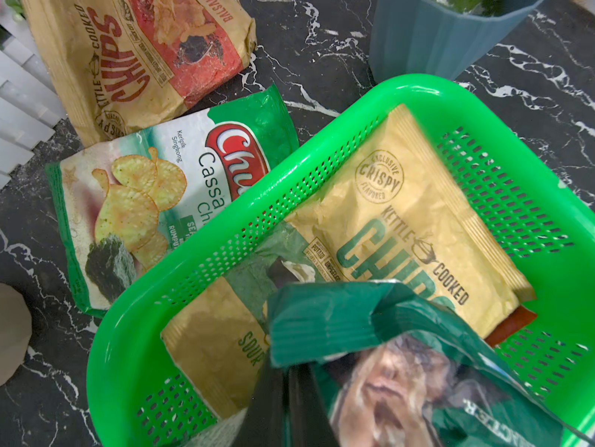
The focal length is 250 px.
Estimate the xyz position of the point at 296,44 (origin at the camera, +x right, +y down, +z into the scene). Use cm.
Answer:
(-0.2, -22.6, 33.2)

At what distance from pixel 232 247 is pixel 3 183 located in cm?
31.8

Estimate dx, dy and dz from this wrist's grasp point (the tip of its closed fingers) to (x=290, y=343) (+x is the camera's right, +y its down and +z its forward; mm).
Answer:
(2, -17, -25)

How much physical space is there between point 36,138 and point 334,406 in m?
0.422

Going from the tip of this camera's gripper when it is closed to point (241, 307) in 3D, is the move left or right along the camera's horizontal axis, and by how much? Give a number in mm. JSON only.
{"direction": "left", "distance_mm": 42}

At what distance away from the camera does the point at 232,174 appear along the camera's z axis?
0.912ft

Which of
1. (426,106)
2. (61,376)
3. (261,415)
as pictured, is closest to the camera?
(261,415)

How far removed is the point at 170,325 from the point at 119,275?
97mm

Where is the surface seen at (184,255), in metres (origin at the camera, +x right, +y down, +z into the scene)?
(-0.086, 0.022, 0.185)

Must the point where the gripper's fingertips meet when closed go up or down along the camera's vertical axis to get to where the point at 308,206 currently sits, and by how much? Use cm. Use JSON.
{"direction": "up", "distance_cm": 6.3}

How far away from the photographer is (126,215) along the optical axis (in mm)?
259

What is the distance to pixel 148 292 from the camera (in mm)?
182

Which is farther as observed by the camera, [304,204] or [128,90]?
[128,90]

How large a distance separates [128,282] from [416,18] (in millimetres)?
353

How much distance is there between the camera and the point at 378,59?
0.289 m

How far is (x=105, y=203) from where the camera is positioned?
257 mm

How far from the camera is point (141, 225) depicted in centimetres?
26.1

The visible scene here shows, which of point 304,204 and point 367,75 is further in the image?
point 367,75

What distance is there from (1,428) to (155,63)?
1.331 ft

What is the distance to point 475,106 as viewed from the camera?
21.5cm

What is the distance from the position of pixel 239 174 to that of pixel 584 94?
451 millimetres

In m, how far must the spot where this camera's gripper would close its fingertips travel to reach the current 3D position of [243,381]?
0.129

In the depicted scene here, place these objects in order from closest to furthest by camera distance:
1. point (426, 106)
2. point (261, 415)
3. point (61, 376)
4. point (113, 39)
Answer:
point (261, 415) → point (426, 106) → point (61, 376) → point (113, 39)

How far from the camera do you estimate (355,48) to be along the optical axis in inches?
13.14

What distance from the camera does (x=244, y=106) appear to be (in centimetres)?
29.1

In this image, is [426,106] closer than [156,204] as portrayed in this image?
Yes

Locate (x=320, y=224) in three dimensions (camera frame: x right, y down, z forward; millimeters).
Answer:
(19, 1, 221)
